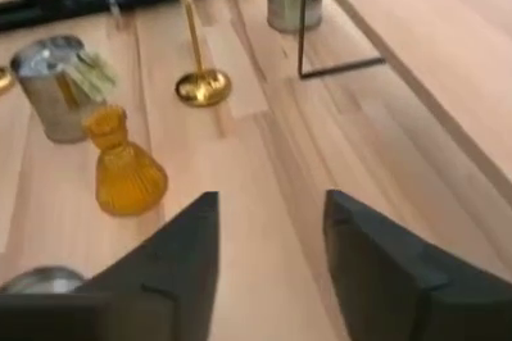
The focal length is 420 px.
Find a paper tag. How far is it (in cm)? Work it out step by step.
Position in the image: (91, 74)
Edges: (76, 60), (111, 92)
Apparent span = √((111 − 76)² + (92 − 60)²) = 47 px
True span ≈ 4.7 cm
Distance = focal length × true span ÷ apparent span = 420 × 4.7 ÷ 47 = 42.0 cm
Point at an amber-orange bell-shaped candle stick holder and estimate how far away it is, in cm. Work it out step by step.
Position in the image: (131, 177)
Edges: (86, 119), (147, 210)
Apparent span = √((147 − 86)² + (210 − 119)²) = 110 px
True span ≈ 10.0 cm
Distance = focal length × true span ÷ apparent span = 420 × 10.0 ÷ 110 = 38.2 cm
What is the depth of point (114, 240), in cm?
36.5
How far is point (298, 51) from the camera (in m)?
0.538
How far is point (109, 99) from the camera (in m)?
0.505
